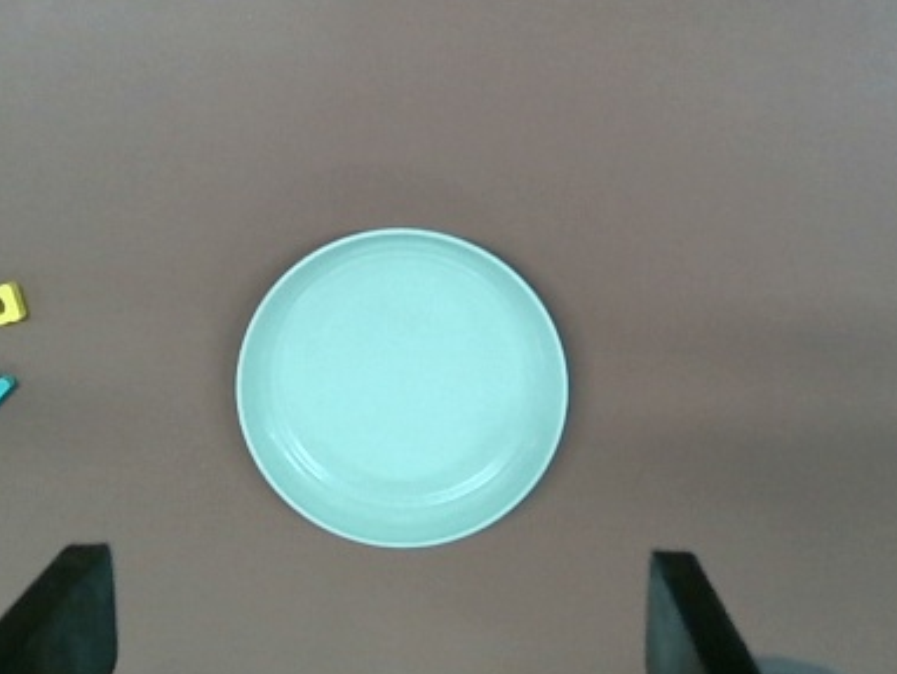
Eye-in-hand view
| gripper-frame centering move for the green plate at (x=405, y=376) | left: 1.3 cm, down: 7.0 cm |
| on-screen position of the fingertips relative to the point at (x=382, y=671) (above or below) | above |
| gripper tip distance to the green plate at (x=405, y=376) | 40.0 cm |
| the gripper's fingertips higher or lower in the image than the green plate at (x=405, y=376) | lower |
